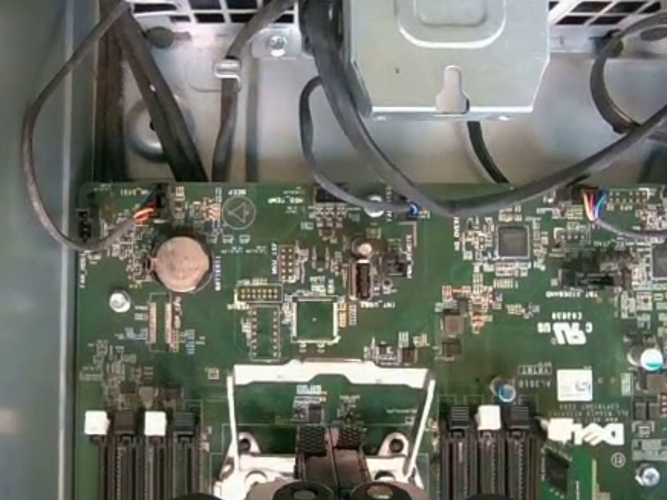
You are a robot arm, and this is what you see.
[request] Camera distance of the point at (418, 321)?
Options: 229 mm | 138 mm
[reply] 229 mm
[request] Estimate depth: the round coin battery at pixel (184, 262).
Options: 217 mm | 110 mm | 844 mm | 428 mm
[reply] 217 mm
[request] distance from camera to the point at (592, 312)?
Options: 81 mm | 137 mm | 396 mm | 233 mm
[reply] 233 mm
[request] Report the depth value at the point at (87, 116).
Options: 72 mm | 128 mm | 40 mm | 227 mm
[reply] 227 mm
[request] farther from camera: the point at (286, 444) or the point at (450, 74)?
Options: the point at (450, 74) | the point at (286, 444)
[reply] the point at (286, 444)
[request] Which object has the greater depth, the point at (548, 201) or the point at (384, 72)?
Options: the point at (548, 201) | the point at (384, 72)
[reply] the point at (548, 201)
